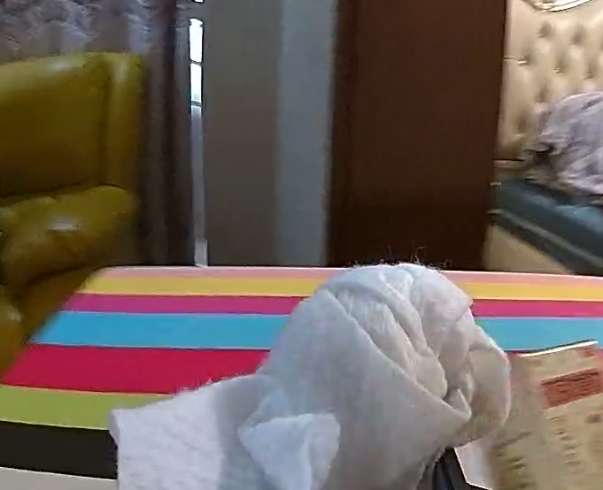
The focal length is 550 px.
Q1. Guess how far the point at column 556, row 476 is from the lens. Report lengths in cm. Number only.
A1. 18.0

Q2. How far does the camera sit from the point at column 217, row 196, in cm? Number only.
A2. 167.1

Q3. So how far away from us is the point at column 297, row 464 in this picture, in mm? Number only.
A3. 82

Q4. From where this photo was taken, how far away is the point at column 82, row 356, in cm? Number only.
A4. 40.5

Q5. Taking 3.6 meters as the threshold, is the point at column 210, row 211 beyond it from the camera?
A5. Nope.

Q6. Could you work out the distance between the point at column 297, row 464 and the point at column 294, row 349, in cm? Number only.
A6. 2.4

